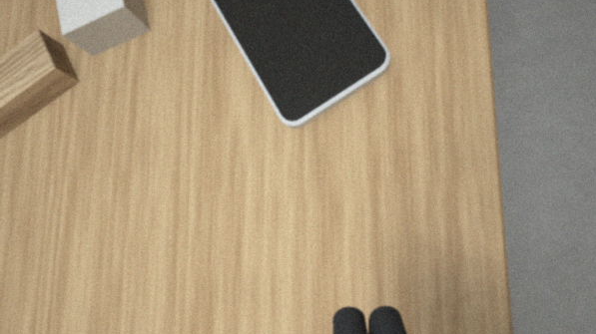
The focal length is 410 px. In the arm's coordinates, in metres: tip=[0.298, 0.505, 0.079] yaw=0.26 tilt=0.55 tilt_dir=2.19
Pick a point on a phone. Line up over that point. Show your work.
Phone: at (300, 41)
Spot straight below the gripper: (391, 297)
Offset right in the image ≈ -0.046 m
Offset up in the image ≈ 0.152 m
Image right, in the arm's axes = (cos(yaw), sin(yaw)) = (cos(0.26), sin(0.26)) = (0.966, 0.257)
Image up, in the arm's axes = (-sin(yaw), cos(yaw)) = (-0.257, 0.966)
Move = offset right × image right + offset up × image up = -0.046 × (0.966, 0.257) + 0.152 × (-0.257, 0.966) = (-0.083, 0.135) m
Target = tip + move = (0.298, 0.505) + (-0.083, 0.135) = (0.215, 0.640) m
Distance to move = √((-0.083)² + 0.135²) = 0.158 m
Lined up before moving (within 0.02 m)? 0.158 ≥ 0.02, so no
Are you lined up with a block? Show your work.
Block: at (102, 14)
Spot straight below the gripper: (391, 297)
Offset right in the image ≈ -0.170 m
Offset up in the image ≈ 0.179 m
Image right, in the arm's axes = (cos(yaw), sin(yaw)) = (cos(0.26), sin(0.26)) = (0.966, 0.257)
Image up, in the arm's axes = (-sin(yaw), cos(yaw)) = (-0.257, 0.966)
Move = offset right × image right + offset up × image up = -0.170 × (0.966, 0.257) + 0.179 × (-0.257, 0.966) = (-0.210, 0.129) m
Target = tip + move = (0.298, 0.505) + (-0.210, 0.129) = (0.088, 0.634) m
Distance to move = √((-0.210)² + 0.129²) = 0.246 m
Lined up (within 0.02 m)? 0.246 ≥ 0.02, so no
